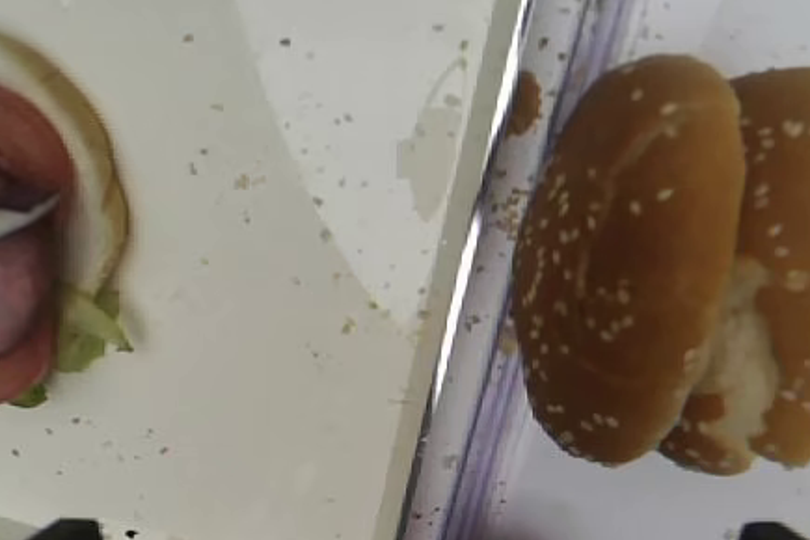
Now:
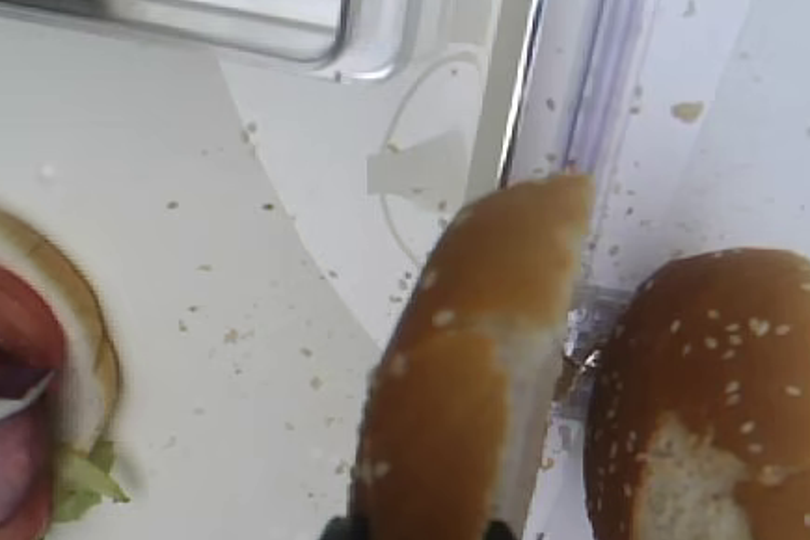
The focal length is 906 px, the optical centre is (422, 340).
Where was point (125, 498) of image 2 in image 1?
[130, 347]
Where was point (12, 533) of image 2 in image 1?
[13, 369]
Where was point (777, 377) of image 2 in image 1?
[808, 177]
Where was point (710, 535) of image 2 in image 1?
[727, 351]
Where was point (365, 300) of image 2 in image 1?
[378, 150]
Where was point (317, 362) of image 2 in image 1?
[328, 212]
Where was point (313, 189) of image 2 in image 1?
[333, 24]
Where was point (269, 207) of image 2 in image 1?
[286, 42]
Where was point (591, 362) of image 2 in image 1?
hidden
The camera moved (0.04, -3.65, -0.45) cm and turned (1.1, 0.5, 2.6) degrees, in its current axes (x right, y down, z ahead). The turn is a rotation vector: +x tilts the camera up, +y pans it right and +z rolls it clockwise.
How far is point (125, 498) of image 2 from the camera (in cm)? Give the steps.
Match in image 1: (130, 347)
Lens distortion: small
Without the rotation = (130, 347) rotated by (-1.1, -0.5, -2.6) degrees = (122, 378)
Shift in y = 378 - 498 = -120 px
Pixels from centre = 378 - 340 = 38 px
Depth = (focal length * move down - pixels from centre * move ahead) / shift = (906 * (-3.65) - 38 * (-0.45)) / (-120) = (-3306.9 - (-17.1)) / (-120) = -3289.8 / (-120) = 27.4 cm
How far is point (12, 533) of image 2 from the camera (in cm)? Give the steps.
Match in image 1: (13, 369)
Lens distortion: small
Without the rotation = (13, 369) rotated by (-1.1, -0.5, -2.6) degrees = (5, 405)
Shift in y = 405 - 533 = -128 px
Pixels from centre = 405 - 340 = 65 px
Depth = (focal length * move down - pixels from centre * move ahead) / shift = (906 * (-3.65) - 65 * (-0.45)) / (-128) = (-3306.9 - (-29.25)) / (-128) = -3277.65 / (-128) = 25.6 cm
